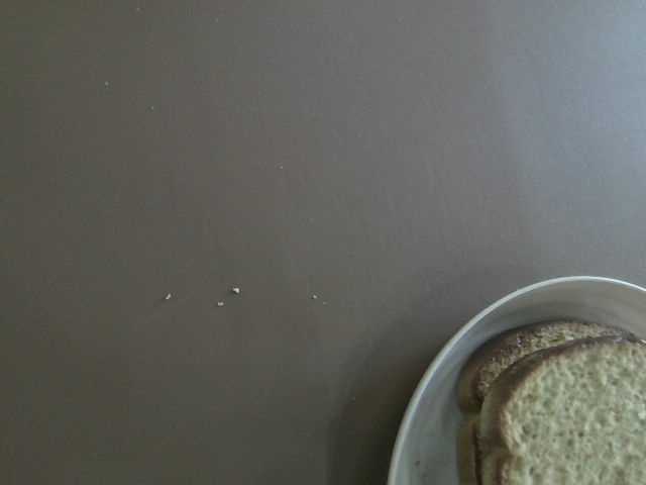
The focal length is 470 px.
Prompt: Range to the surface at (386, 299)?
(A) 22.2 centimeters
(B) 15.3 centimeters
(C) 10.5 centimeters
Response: (A)

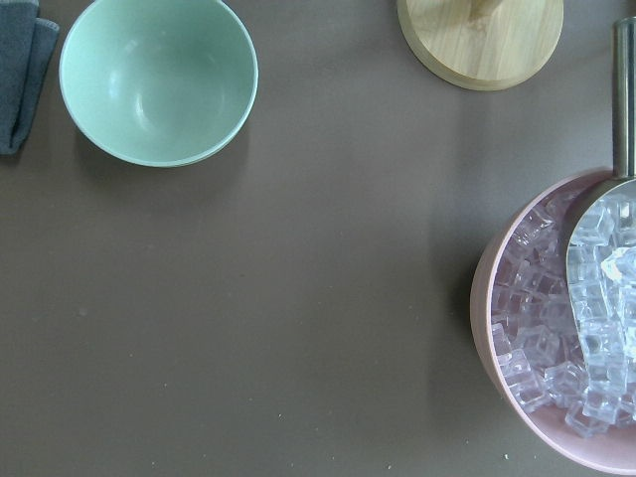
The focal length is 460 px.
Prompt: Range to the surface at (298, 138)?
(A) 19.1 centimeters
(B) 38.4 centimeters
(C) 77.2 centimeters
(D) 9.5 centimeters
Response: (B)

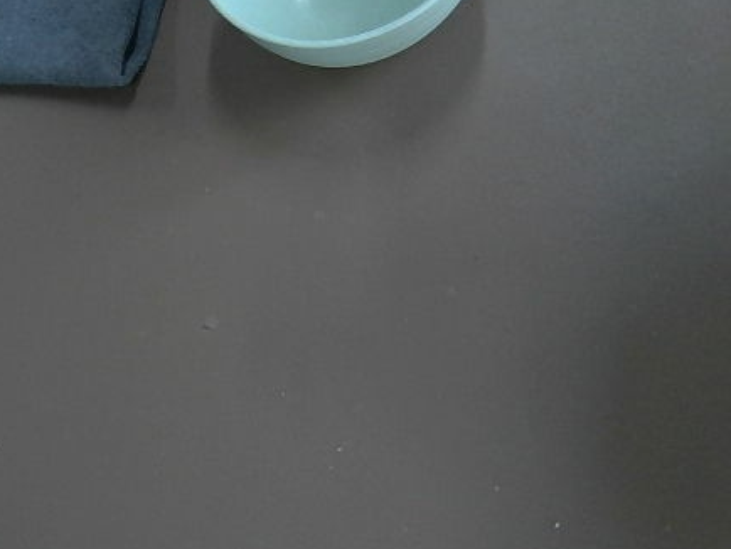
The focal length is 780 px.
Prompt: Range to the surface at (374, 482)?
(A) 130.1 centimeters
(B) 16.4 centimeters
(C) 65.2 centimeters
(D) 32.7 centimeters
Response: (D)

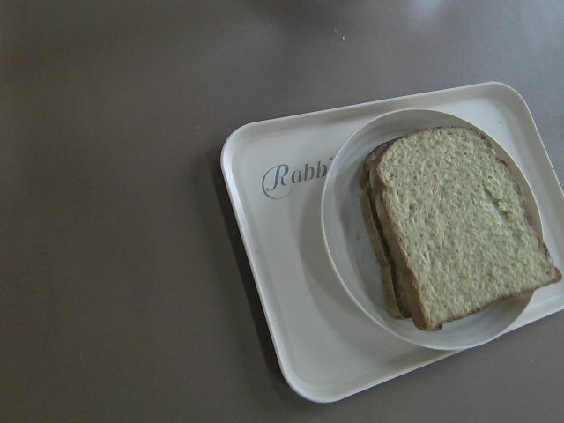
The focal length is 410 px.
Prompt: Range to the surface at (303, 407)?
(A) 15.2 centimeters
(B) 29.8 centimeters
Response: (B)

